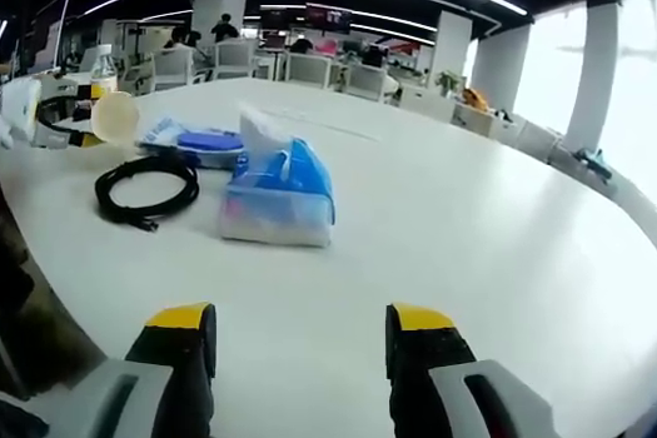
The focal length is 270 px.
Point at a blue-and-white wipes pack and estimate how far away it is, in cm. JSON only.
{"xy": [278, 197], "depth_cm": 22.5}
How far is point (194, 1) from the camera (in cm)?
428.4
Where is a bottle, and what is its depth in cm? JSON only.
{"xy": [103, 73], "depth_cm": 36.1}
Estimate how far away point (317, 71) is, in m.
2.735
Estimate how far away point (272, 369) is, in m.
0.135
